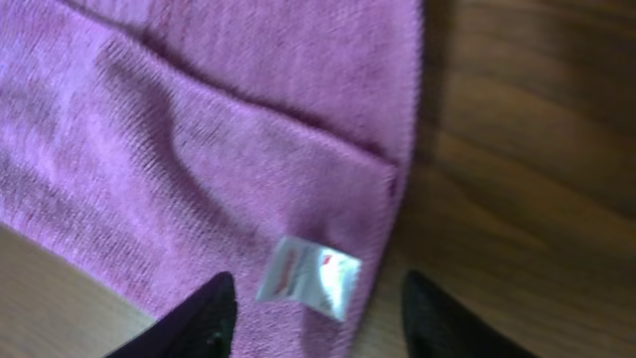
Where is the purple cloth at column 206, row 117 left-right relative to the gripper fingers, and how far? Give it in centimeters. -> 4.4 centimeters to the left
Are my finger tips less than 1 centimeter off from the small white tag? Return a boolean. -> false
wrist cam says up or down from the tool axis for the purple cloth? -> up
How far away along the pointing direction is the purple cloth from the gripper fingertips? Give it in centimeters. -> ~5.7 centimeters
